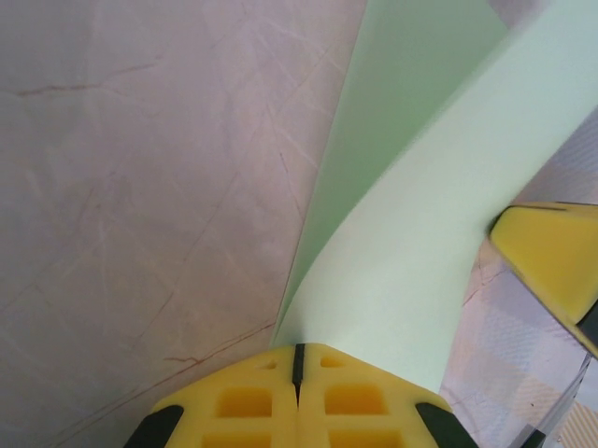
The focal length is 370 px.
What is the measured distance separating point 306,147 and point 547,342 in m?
0.318

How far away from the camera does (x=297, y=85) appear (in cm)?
6.7

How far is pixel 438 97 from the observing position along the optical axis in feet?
0.301

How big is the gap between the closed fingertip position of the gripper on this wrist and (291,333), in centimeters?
1.0

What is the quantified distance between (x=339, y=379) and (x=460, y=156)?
0.075 meters

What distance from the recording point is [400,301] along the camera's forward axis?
0.116 m

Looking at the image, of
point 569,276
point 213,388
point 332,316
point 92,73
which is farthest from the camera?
point 569,276

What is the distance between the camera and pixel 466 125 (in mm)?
105

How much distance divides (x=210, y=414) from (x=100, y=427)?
22 mm

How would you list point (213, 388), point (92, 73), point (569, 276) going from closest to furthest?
point (92, 73) → point (213, 388) → point (569, 276)

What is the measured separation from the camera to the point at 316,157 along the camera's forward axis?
7.5cm

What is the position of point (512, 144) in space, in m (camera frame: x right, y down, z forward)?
(0.077, -0.029, 0.128)

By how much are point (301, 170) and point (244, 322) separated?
3.4 cm

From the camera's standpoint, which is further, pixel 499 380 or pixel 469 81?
pixel 499 380

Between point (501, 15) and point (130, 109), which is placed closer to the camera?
point (130, 109)

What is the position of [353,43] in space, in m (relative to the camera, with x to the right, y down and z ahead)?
(0.012, -0.036, 0.072)

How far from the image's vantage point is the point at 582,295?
113 millimetres

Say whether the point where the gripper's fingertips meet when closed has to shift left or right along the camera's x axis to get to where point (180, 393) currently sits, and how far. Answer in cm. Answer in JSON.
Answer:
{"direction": "left", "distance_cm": 2.1}

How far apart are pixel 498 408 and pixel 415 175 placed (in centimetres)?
24.7

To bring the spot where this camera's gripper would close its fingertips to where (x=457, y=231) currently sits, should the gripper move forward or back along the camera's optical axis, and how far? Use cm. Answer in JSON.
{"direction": "forward", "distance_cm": 3.1}

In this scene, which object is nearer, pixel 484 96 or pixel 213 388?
pixel 213 388

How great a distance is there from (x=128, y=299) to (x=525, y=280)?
13.5 cm

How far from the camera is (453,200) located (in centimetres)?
11.5

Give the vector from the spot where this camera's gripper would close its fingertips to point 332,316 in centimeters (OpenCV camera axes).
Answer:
(0.9, -1.1, 0.3)

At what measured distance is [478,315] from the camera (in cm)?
16.9

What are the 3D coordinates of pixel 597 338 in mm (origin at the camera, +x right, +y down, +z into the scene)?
(93, 35, 111)

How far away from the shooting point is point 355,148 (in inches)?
3.17
